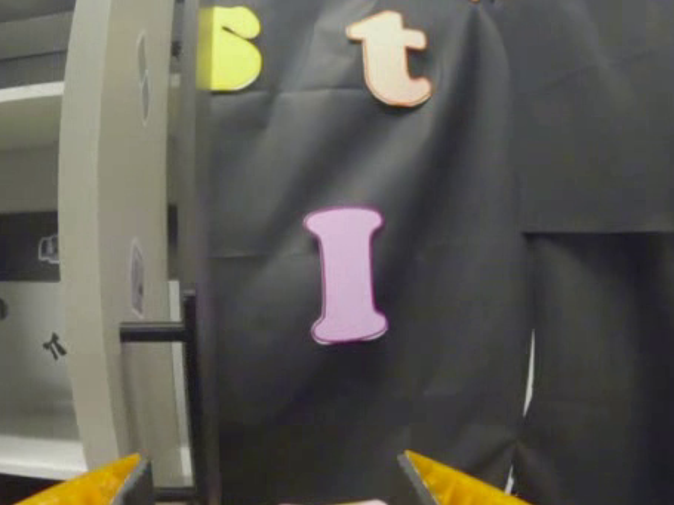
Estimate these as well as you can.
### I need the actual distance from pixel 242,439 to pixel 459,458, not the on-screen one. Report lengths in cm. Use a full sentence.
Pixel 242,439 and pixel 459,458 are 55.9 cm apart.

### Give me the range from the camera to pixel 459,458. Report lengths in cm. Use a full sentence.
From where the picture was taken, pixel 459,458 is about 108.0 cm away.

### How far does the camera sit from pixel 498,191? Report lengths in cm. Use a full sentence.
Along the camera's viewing axis, pixel 498,191 is 108.6 cm out.

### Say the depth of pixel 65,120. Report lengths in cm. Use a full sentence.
The camera depth at pixel 65,120 is 15.1 cm.

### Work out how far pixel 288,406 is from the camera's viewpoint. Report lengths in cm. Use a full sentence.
The estimated depth of pixel 288,406 from the camera is 97.9 cm.

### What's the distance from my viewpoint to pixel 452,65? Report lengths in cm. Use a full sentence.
Pixel 452,65 has a depth from the camera of 106.3 cm.

